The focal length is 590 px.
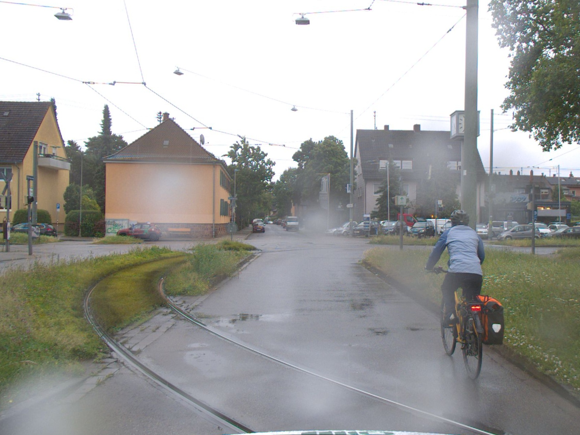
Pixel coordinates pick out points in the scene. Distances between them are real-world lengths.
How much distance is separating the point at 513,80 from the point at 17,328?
21650 mm

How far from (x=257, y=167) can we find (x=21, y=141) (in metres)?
30.3

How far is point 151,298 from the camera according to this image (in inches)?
438

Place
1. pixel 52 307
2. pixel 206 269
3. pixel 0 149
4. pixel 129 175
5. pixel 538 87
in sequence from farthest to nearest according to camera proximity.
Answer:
pixel 0 149
pixel 129 175
pixel 538 87
pixel 206 269
pixel 52 307

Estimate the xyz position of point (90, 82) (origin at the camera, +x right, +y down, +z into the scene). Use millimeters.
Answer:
(-5968, -3850, 17837)

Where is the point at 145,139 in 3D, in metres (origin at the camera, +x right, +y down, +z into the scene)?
(-13.65, -7.09, 56.22)

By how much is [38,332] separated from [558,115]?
23.6m

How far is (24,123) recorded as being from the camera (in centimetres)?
6149

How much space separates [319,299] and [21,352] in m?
6.97

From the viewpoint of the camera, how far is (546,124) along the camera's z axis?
24.1 m

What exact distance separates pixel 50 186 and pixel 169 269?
5118cm

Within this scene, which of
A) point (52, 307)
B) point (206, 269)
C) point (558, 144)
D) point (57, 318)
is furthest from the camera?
point (558, 144)

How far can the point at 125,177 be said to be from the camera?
2144 inches

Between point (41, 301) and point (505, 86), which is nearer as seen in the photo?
point (41, 301)

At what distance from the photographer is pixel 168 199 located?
54.6 m

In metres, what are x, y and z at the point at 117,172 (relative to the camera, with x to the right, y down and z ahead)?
(-15.79, -3.98, 54.42)

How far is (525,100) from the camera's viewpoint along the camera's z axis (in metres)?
23.9

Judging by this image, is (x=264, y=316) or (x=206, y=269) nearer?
(x=264, y=316)

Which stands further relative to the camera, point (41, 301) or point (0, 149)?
point (0, 149)

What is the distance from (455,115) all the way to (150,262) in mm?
11212

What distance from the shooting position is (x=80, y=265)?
56.5 feet

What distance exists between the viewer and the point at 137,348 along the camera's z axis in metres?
7.15

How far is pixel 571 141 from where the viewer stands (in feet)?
94.4
